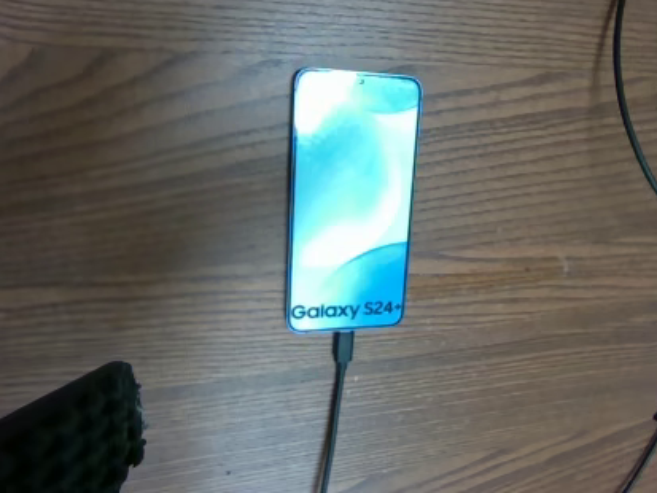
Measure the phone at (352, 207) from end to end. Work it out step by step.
Physical size ≈ 15.7 cm
Endpoints: (348, 330), (358, 72)
Size in the image = √((358 − 348)² + (330 − 72)²) = 258 px
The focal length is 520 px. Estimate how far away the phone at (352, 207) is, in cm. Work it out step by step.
Distance from the camera = focal length × physical size ÷ size in the image = 520 × 15.7 ÷ 258 = 31.6 cm
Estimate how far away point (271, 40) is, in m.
0.28
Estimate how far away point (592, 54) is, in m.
0.35
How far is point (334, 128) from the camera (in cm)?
29.7
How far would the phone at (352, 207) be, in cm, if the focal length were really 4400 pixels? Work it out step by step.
Distance from the camera = focal length × physical size ÷ size in the image = 4400 × 15.7 ÷ 258 = 267.8 cm
